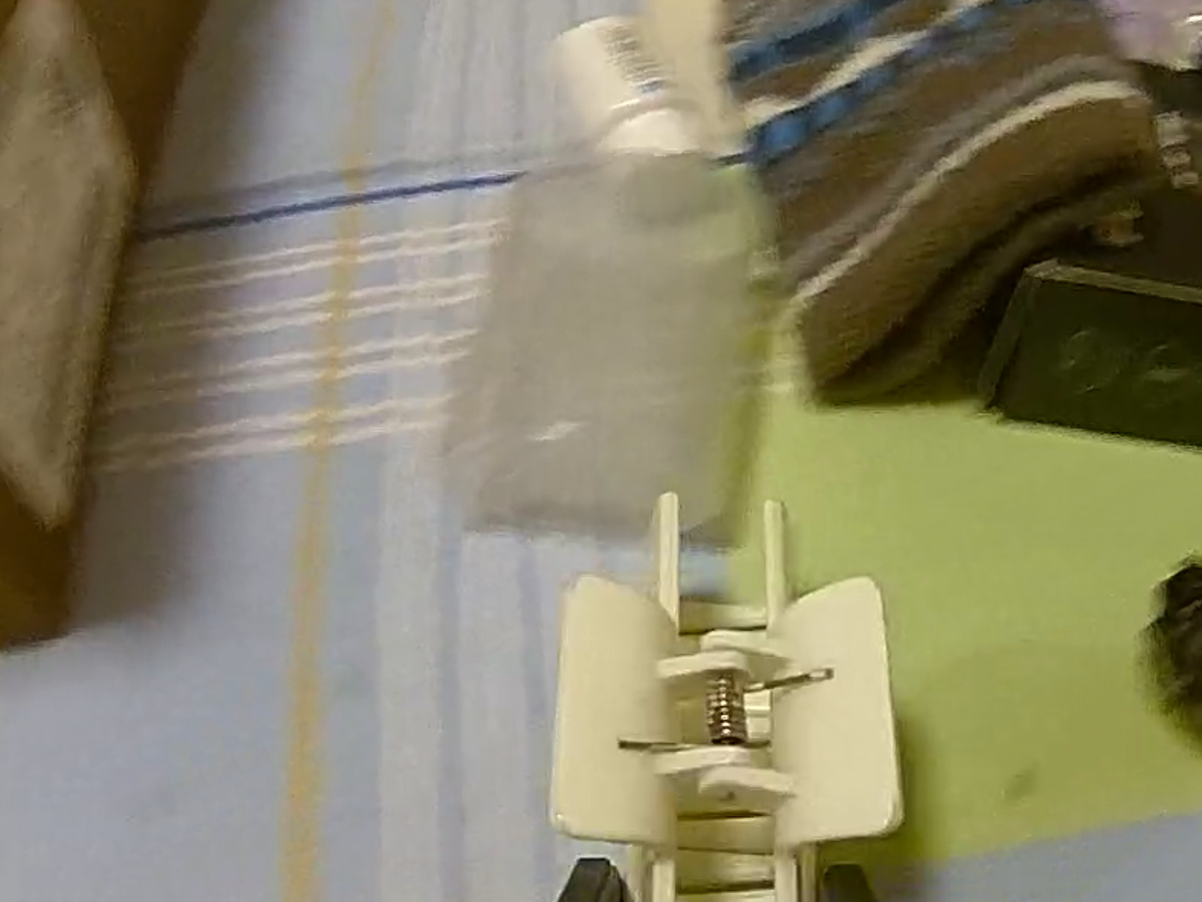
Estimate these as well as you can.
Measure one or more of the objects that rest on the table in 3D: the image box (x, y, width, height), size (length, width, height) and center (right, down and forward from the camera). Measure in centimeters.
1. clear plastic bottle: [446, 20, 312, 516], [11.8, 5.8, 2.3], [0.3, -4.2, 23.4] cm

